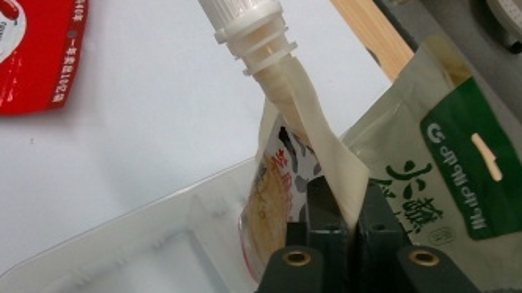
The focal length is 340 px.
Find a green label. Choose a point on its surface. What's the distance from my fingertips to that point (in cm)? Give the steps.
Where the fingertips would meet: at (336, 201), depth ≈ 11.2 cm
Green label: at (502, 206), depth ≈ 16.0 cm
Forward = object depth - fingertip depth = 16.0 - 11.2 = 4.8 cm
Right of the fingertips ≈ 8.2 cm
Down from the fingertips ≈ 0.5 cm
Straight-line distance = √(forward² + right² + down²) = √(4.8² + 8.2² + 0.5²) = 9.5 cm
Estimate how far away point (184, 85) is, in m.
0.30
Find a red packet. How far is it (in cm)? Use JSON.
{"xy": [30, 24], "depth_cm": 26.9}
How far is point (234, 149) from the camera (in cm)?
29.0
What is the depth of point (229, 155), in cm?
28.7
